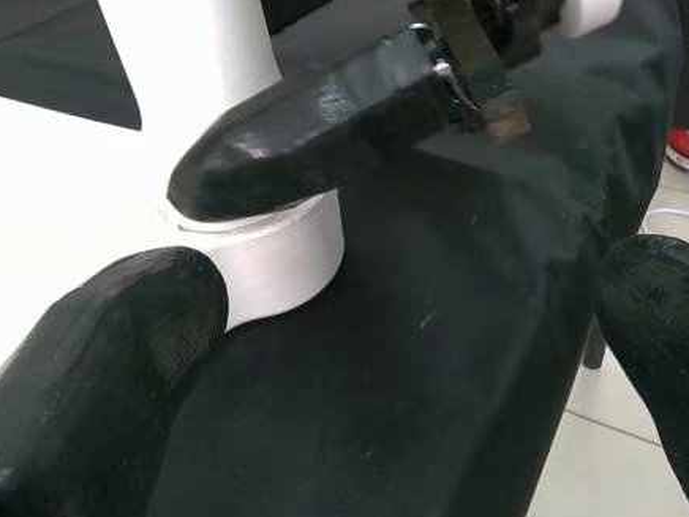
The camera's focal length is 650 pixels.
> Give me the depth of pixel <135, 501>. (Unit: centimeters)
7.1
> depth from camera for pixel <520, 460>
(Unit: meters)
0.157
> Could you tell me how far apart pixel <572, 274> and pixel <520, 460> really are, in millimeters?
65
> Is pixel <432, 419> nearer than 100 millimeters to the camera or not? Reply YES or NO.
NO.
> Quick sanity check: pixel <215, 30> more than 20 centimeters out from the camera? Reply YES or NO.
NO.
